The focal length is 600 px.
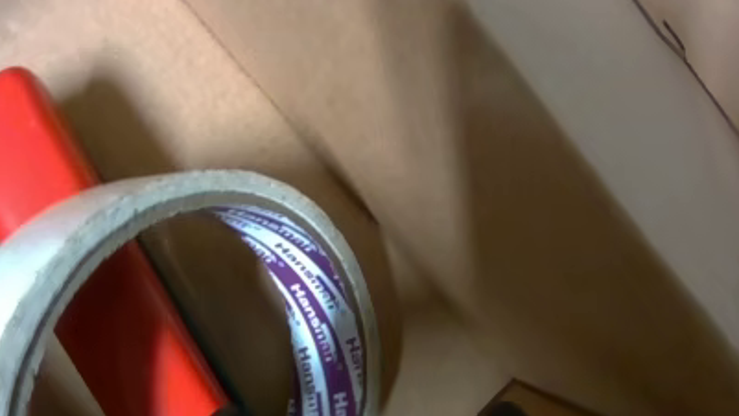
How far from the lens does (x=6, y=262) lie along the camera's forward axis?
0.295ft

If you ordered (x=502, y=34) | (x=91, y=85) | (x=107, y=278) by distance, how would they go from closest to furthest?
(x=502, y=34), (x=107, y=278), (x=91, y=85)

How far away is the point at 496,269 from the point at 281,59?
65 millimetres

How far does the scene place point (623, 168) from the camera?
0.279 ft

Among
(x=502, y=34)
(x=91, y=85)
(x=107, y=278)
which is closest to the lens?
(x=502, y=34)

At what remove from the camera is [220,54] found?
15.9 cm

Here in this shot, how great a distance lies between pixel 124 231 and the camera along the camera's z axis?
0.099 meters

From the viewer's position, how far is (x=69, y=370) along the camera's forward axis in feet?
0.479

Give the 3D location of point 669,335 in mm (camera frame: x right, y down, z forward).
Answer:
(46, 20, 91)

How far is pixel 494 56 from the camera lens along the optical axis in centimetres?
7.8

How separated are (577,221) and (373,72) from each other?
1.68 inches

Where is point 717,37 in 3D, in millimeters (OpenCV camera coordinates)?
(101, -49, 174)

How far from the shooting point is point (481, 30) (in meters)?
0.077

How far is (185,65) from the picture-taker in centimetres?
15.7

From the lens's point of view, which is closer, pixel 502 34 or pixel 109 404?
pixel 502 34

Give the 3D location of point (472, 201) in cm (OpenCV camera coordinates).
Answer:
(1.9, -0.1, 11.2)

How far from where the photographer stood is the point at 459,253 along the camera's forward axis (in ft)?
0.440

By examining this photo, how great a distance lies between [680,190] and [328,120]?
0.244 feet

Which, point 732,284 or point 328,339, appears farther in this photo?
point 328,339

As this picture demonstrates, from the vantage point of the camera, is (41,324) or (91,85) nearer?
(41,324)

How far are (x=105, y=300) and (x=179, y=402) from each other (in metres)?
0.025

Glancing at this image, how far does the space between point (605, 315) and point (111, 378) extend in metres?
0.094
